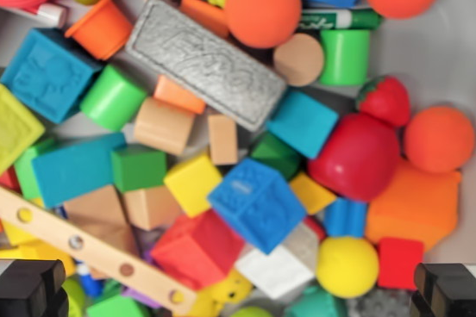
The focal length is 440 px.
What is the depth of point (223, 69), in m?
0.346
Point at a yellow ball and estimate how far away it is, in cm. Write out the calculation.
Position in the image: (347, 271)
Edge pixels: (317, 267), (378, 267)
Size in pixels = 378 − 317 = 61 px
True size ≈ 5.7 cm
Distance from the camera = focal length × true size ÷ size in pixels = 440 × 5.7 ÷ 61 = 41.1 cm
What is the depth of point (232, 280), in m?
0.421
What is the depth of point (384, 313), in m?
0.418
